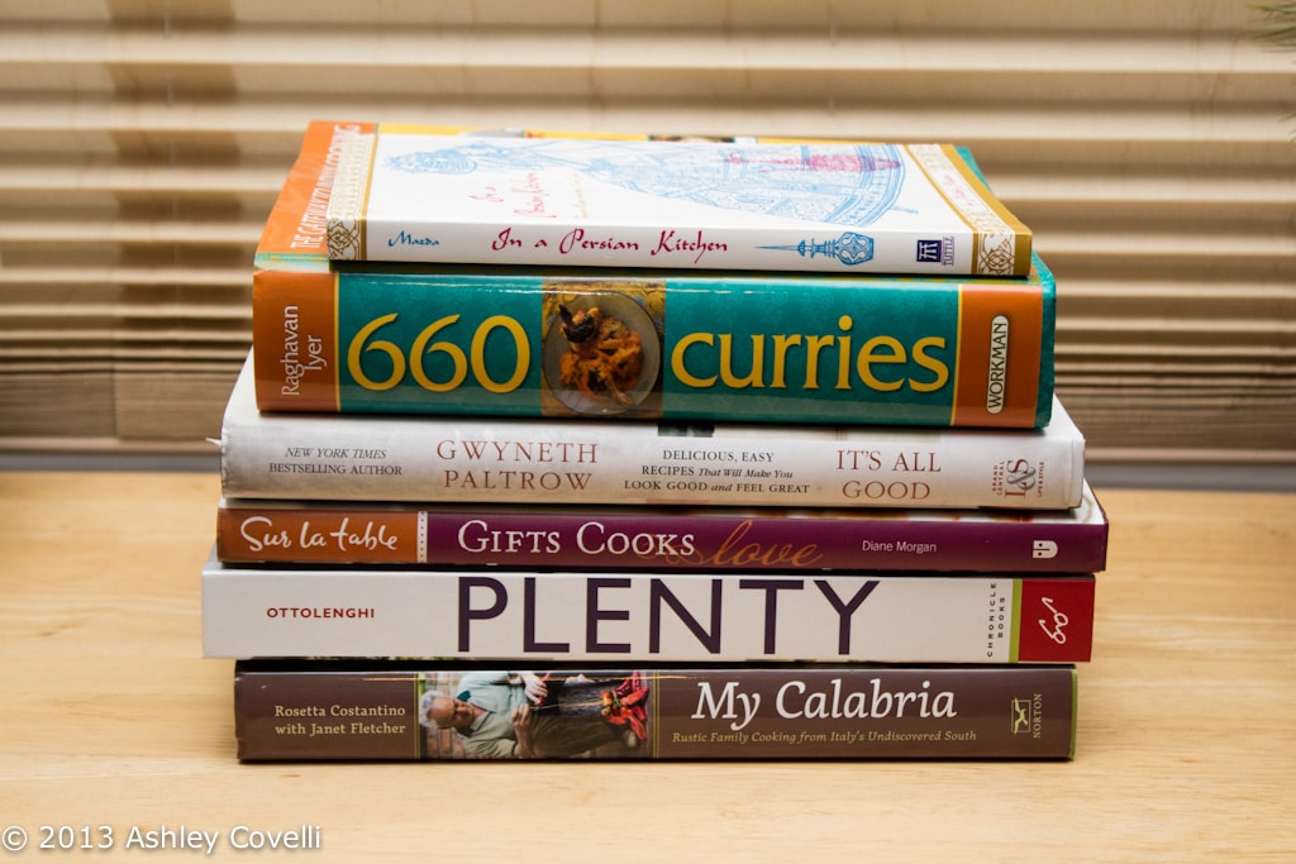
**Question:** I'd like the real length of the hardcover book at (643, 612), please.
**Answer:** about 27.5 centimetres

**Question:** How wide is the brown book spine at (656, 712) from the gripper's point of view?
**Answer:** about 2.8 centimetres

**Question:** For the maroon book spine at (663, 539), is its width over 4.3 centimetres? Answer yes or no.
**Answer:** no

**Question:** How long would the brown book spine at (656, 712) be if I held it up to a ruler?
**Answer:** about 26.1 centimetres

